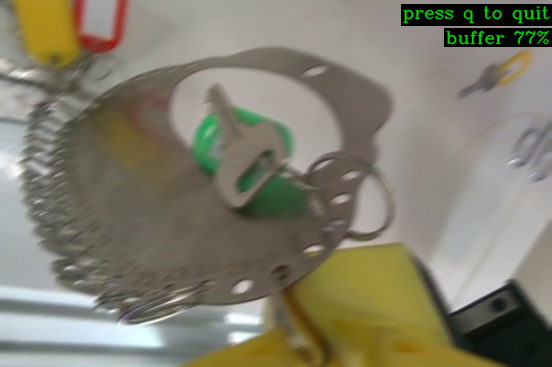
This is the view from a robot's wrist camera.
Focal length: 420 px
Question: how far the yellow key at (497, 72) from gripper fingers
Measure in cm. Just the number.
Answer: 38.8

